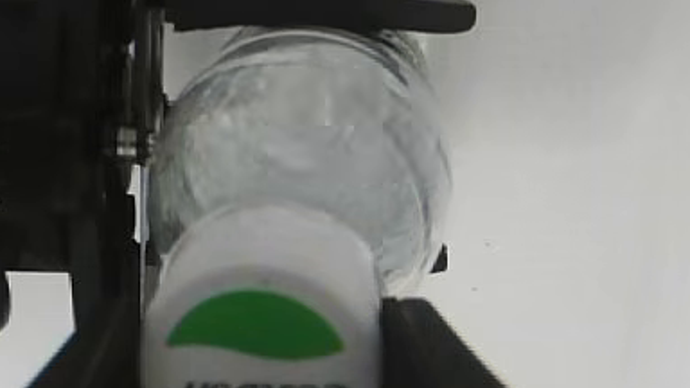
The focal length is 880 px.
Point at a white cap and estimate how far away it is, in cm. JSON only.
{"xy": [261, 324], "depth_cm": 10.7}
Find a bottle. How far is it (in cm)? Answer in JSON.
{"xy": [300, 176], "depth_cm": 15.7}
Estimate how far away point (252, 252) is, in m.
0.110
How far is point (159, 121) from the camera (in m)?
0.195
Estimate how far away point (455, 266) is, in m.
0.294
